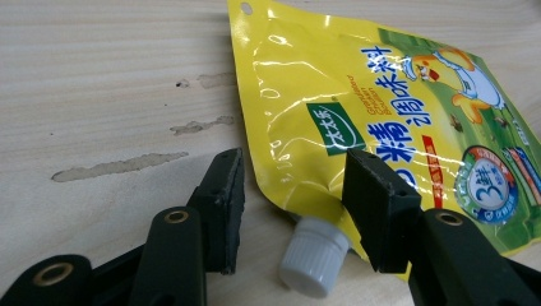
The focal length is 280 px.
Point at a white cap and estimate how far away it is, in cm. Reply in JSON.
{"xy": [313, 260], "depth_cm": 9.6}
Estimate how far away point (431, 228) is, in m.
0.06
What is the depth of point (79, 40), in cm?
13.0
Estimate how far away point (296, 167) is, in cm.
12.2
